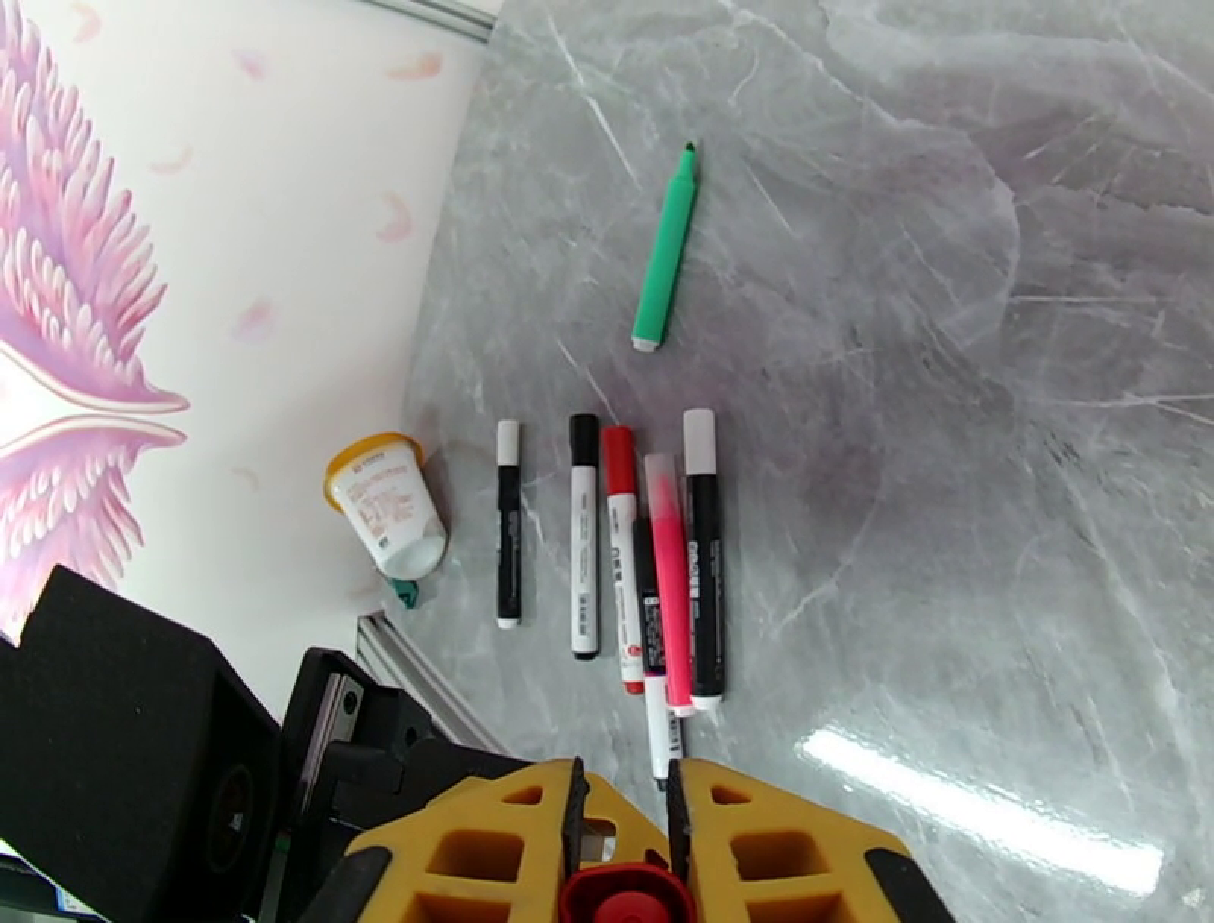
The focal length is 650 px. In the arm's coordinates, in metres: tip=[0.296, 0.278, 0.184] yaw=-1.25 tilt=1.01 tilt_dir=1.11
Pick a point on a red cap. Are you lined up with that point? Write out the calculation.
Red cap: at (622, 899)
Spot straight below the gripper: (638, 785)
Offset right in the picture: about 0.018 m, ignoring height (the point only appears left of the landing spot because of the viewpoint)
Offset up in the picture: about -0.007 m
Picture right, in the arm's axes = (cos(yaw), sin(yaw)) = (cos(-1.25), sin(-1.25)) = (0.315, -0.949)
Picture up, in the arm's axes = (-sin(yaw), cos(yaw)) = (0.949, 0.315)
Move = offset right * picture right + offset up * picture up = 0.018 * (0.315, -0.949) + (-0.007) * (0.949, 0.315) = (-0.001, -0.019) m
Goal = tip + move = (0.296, 0.278) + (-0.001, -0.019) = (0.295, 0.259) m
Distance to move = sqrt((-0.001)^2 + (-0.019)^2) = 0.019 m
Lined up (within 0.02 m)? 0.019 < 0.02, so yes
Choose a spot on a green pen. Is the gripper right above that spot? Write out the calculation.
Green pen: at (668, 243)
Spot straight below the gripper: (638, 785)
Offset right in the picture: about -0.143 m, ignoring height (the point only appears right of the landing spot because of the viewpoint)
Offset up in the picture: about 0.206 m
Picture right, in the arm's axes = (cos(yaw), sin(yaw)) = (cos(-1.25), sin(-1.25)) = (0.315, -0.949)
Picture up, in the arm's axes = (-sin(yaw), cos(yaw)) = (0.949, 0.315)
Move = offset right * picture right + offset up * picture up = -0.143 * (0.315, -0.949) + 0.206 * (0.949, 0.315) = (0.150, 0.201) m
Goal = tip + move = (0.296, 0.278) + (0.150, 0.201) = (0.446, 0.479) m
Distance to move = sqrt(0.150^2 + 0.201^2) = 0.251 m
Lined up (within 0.02 m)? 0.251 >= 0.02, so no
